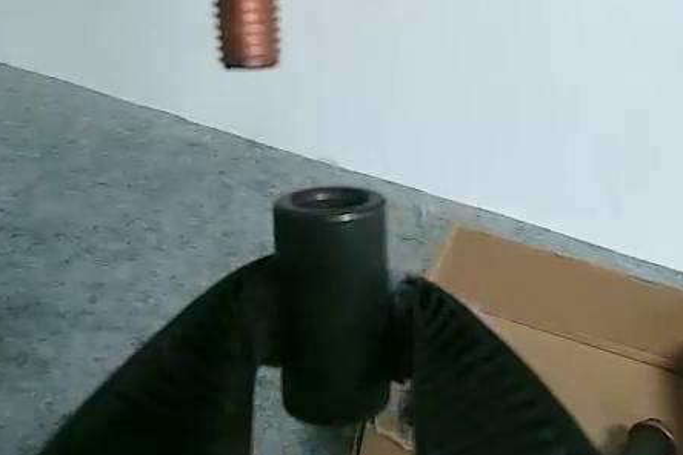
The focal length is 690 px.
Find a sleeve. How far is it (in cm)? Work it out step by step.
Pixel: (331, 302)
Edges: (332, 186), (332, 423)
Size in pixels = 423 - 186 = 237 px
True size ≈ 4.1 cm
Distance = focal length × true size / size in pixels = 690 × 4.1 / 237 = 11.9 cm
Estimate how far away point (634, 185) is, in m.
0.50
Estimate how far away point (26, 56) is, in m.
0.61
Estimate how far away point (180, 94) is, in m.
0.58
